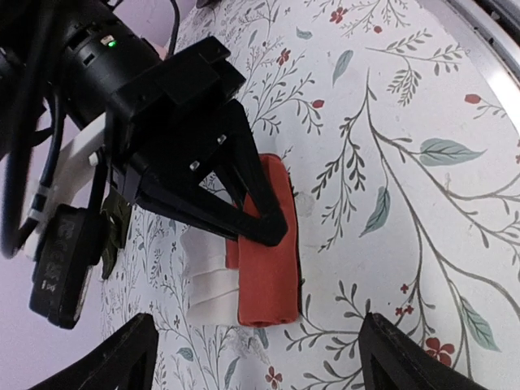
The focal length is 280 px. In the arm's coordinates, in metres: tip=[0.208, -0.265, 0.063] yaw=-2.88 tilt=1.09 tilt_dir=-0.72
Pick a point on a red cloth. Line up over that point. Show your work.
Red cloth: at (268, 270)
Where the gripper would land: (342, 318)
Gap right in the picture ≈ -0.030 m
Gap up in the picture ≈ 0.028 m
Picture right, in the arm's axes = (cos(yaw), sin(yaw)) = (cos(-2.88), sin(-2.88)) = (-0.966, -0.259)
Picture up, in the arm's axes = (-sin(yaw), cos(yaw)) = (0.259, -0.966)
Move = gap right × picture right + gap up × picture up = -0.030 × (-0.966, -0.259) + 0.028 × (0.259, -0.966) = (0.036, -0.019) m
New position = tip + move = (0.208, -0.265) + (0.036, -0.019) = (0.244, -0.284) m
Length of the move = √(0.036² + (-0.019)²) = 0.041 m
Lined up before moving (within 0.02 m)? 0.041 ≥ 0.02, so no
